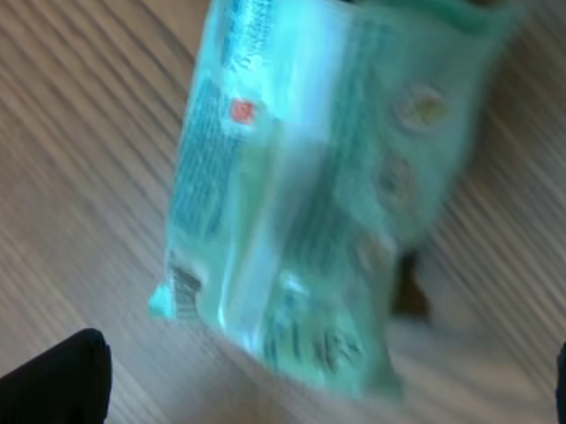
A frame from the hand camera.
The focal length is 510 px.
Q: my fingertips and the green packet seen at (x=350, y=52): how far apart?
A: The green packet seen at (x=350, y=52) is 6.2 centimeters away.
